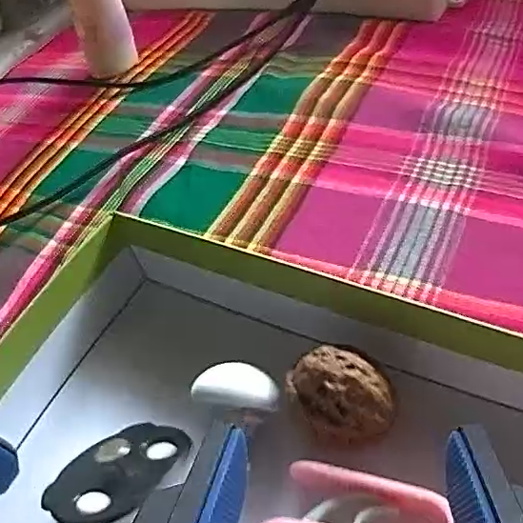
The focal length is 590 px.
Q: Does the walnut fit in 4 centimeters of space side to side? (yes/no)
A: Yes
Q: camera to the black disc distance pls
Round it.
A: 14 centimeters
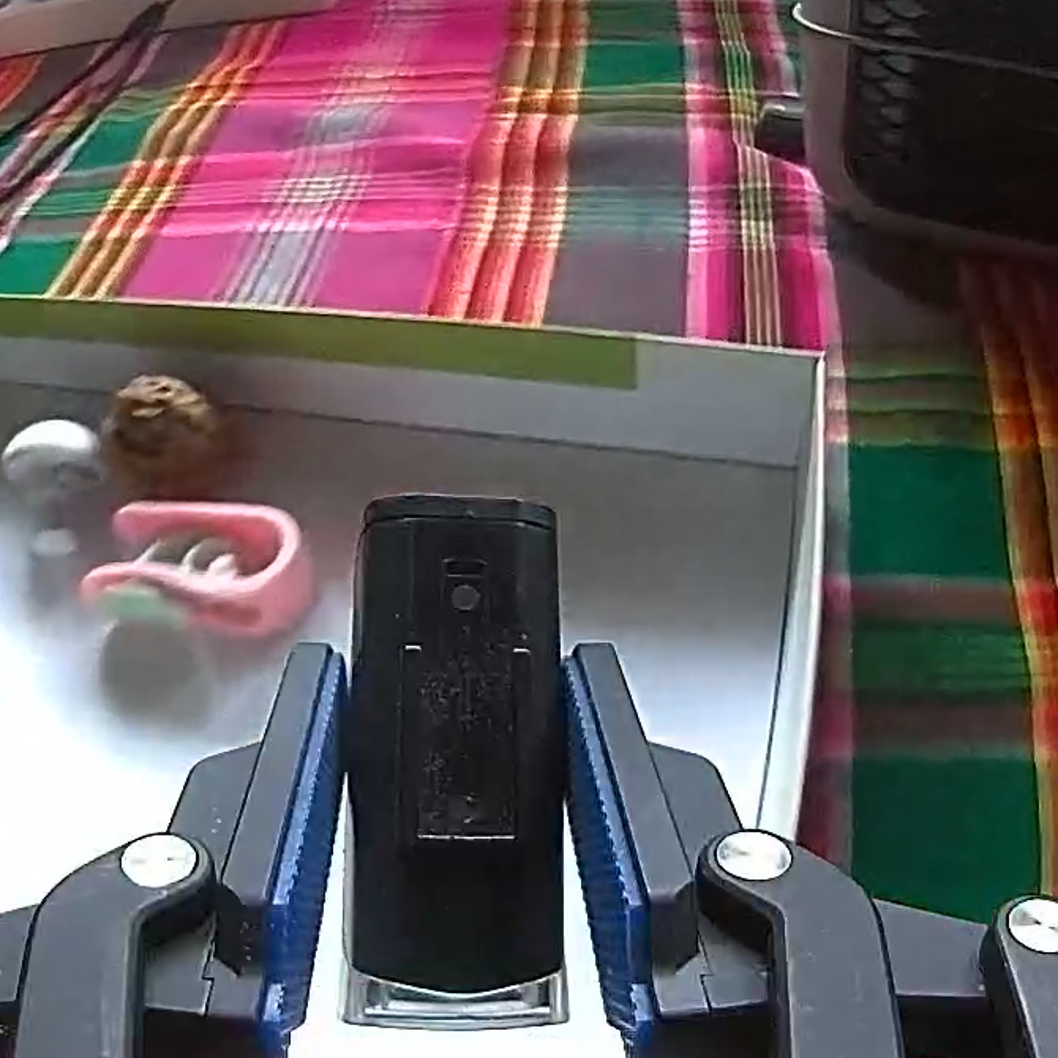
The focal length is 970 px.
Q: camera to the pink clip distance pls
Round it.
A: 19 centimeters
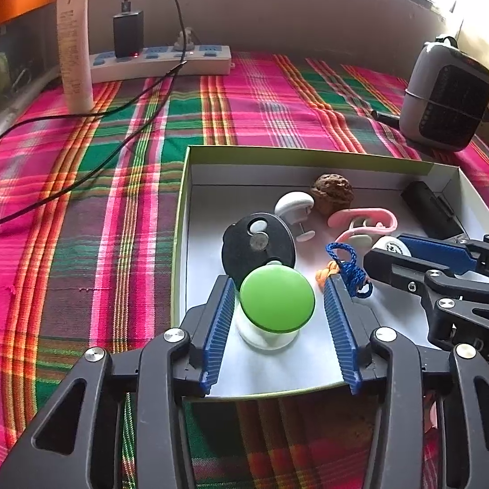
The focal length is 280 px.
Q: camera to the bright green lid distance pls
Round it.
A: 11 centimeters
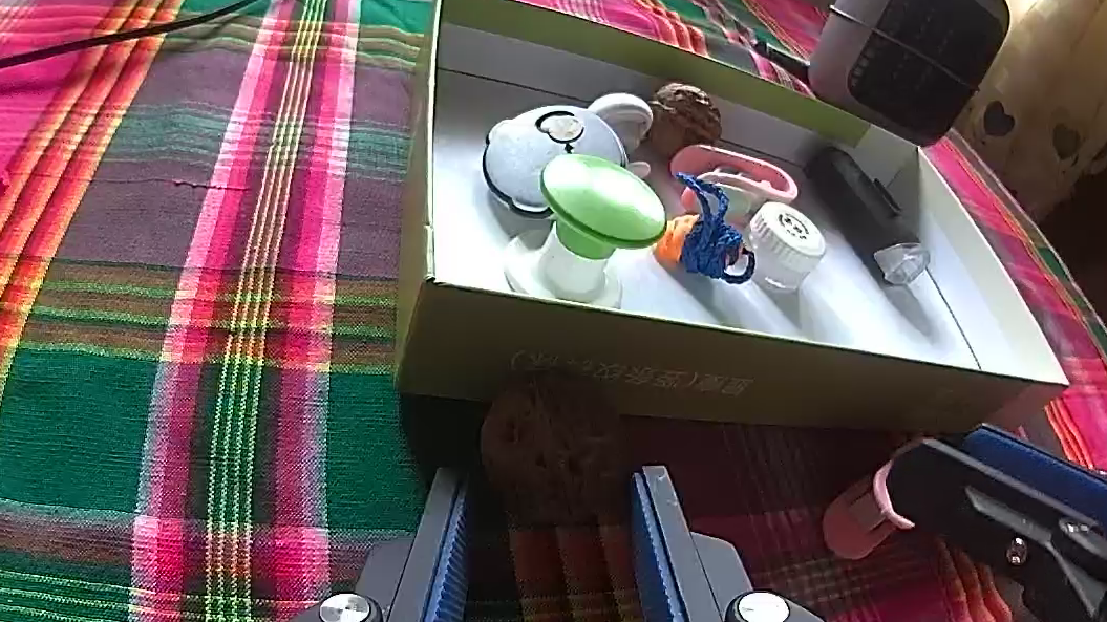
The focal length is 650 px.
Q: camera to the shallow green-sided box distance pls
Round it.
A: 14 centimeters
